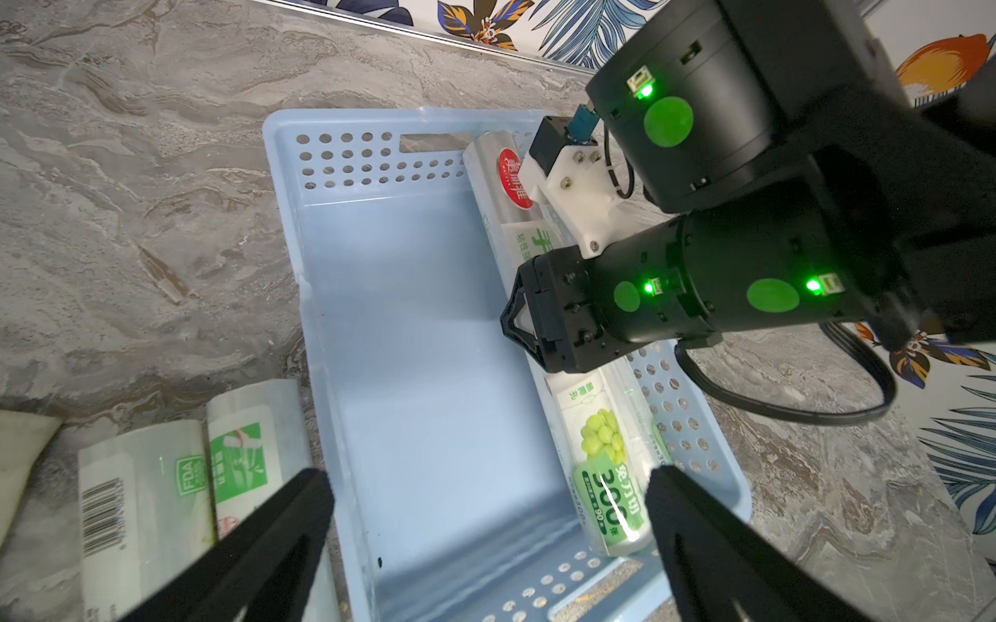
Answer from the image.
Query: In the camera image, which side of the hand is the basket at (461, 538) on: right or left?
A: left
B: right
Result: A
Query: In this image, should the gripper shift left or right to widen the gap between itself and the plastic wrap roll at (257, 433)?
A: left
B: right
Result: B
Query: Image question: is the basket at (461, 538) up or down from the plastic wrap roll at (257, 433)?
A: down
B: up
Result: A
